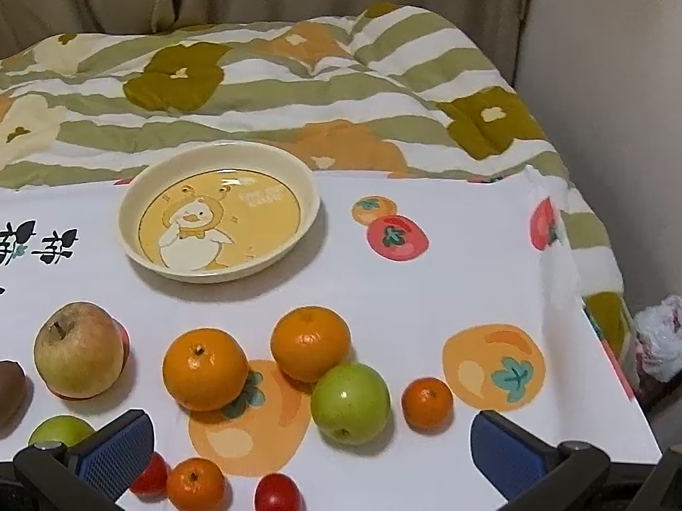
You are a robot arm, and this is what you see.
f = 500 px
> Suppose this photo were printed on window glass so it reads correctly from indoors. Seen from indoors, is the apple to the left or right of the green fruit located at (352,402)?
left
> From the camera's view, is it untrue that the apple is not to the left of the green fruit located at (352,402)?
yes
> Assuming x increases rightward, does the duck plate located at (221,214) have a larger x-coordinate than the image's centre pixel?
no
